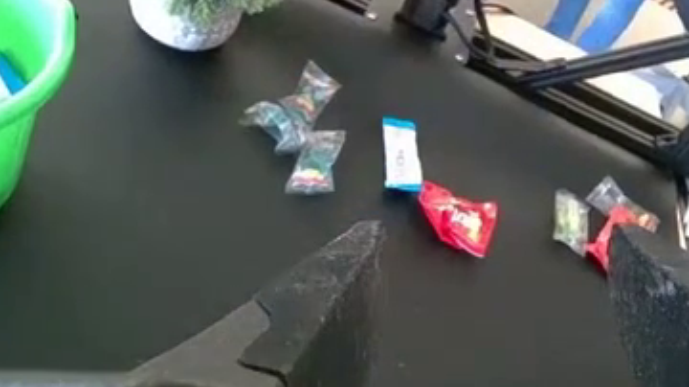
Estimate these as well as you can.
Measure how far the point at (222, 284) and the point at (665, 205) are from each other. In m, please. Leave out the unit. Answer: 0.494
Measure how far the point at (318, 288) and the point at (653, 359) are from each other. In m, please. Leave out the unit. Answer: 0.048
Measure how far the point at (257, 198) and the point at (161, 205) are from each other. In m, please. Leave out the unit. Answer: 0.069
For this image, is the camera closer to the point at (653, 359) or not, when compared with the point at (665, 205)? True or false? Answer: True.
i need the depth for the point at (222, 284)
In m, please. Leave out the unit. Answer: 0.447
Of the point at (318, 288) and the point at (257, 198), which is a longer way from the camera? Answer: point at (257, 198)
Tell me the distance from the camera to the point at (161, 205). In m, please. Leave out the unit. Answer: 0.470
